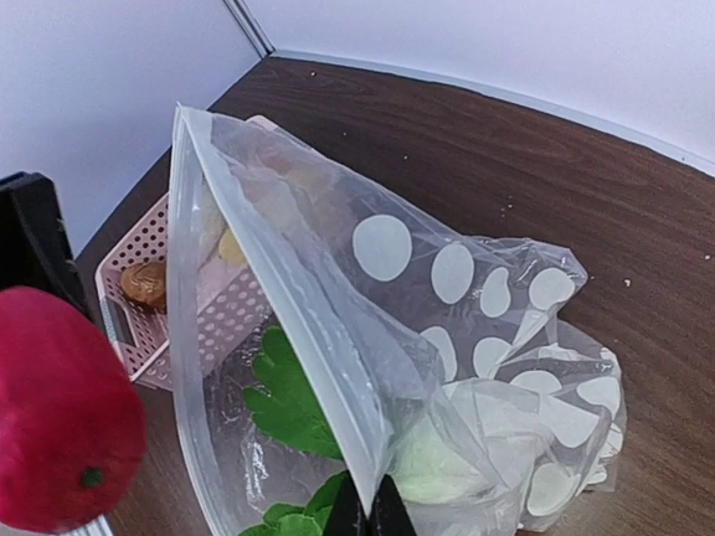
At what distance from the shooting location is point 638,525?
213 millimetres

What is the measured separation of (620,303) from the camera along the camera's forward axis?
0.30m

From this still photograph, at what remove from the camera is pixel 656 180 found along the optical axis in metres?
0.34

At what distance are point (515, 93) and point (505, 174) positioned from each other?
0.14 metres

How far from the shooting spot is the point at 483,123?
45.9 cm

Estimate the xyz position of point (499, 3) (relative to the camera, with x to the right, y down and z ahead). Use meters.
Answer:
(0.154, -0.292, 0.382)

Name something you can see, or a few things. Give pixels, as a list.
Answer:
- zipper [289, 310]

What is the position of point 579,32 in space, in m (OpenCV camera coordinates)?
(0.225, -0.242, 0.343)

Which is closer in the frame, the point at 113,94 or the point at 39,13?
the point at 39,13

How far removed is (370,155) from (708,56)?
392mm

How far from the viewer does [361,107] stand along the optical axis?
56.2cm

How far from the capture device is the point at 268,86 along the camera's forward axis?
2.327ft

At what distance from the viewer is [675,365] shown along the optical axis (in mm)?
257

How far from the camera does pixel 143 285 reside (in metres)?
0.46

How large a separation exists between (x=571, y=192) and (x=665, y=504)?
11.45 inches

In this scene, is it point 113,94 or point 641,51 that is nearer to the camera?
point 641,51

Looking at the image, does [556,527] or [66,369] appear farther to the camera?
[556,527]

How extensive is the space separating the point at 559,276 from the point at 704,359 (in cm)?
14.5
